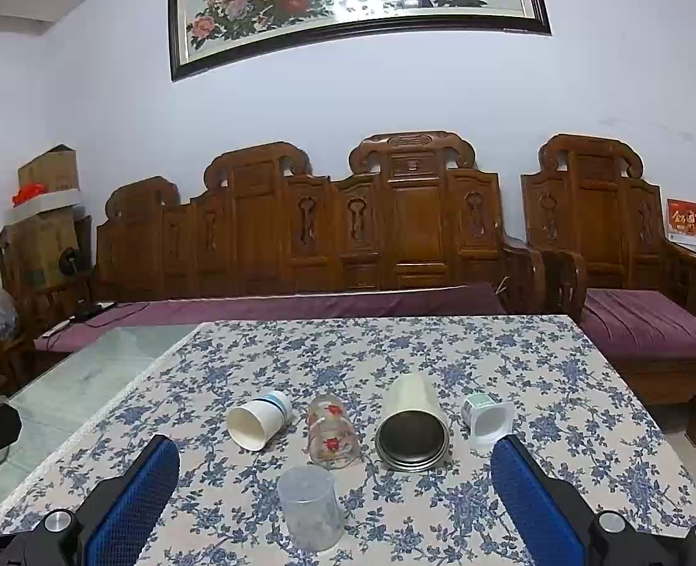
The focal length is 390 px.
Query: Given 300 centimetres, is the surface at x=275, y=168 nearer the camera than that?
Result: yep
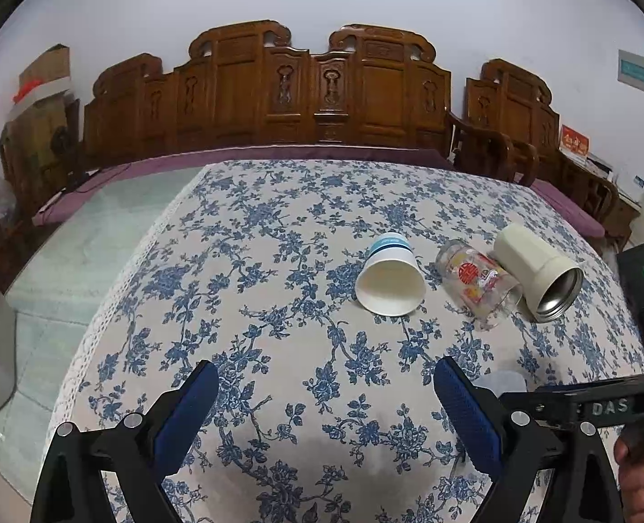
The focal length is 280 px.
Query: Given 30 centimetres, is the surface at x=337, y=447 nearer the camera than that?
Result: yep
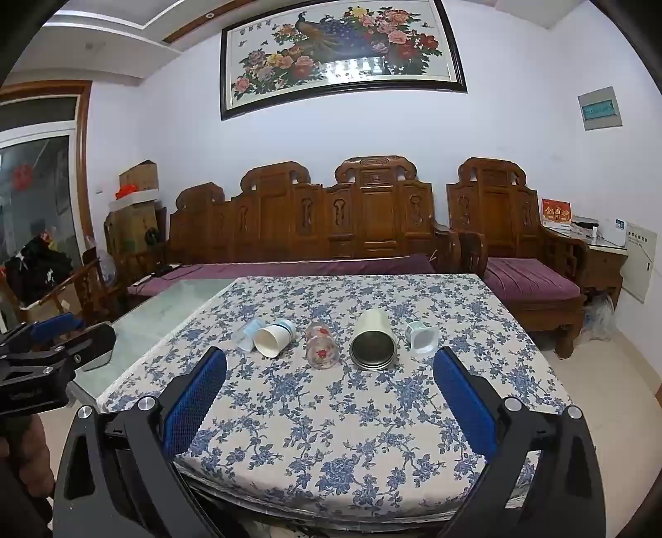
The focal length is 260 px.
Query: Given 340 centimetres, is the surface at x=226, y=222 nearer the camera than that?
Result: yep
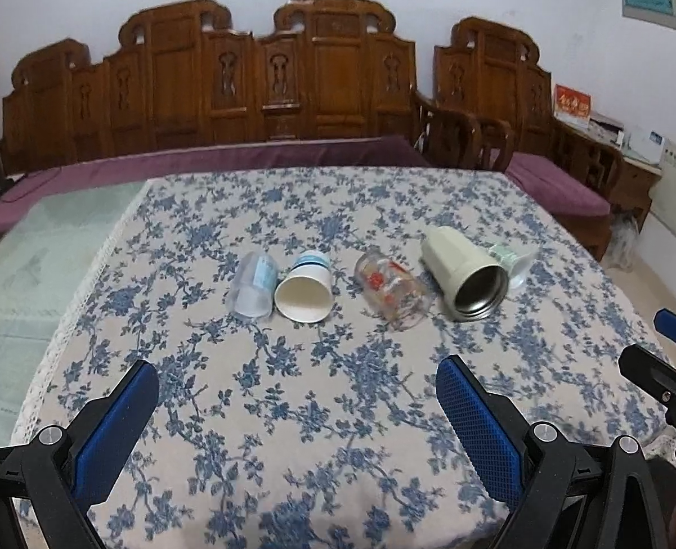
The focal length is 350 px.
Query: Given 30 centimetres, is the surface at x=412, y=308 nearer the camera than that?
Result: nope
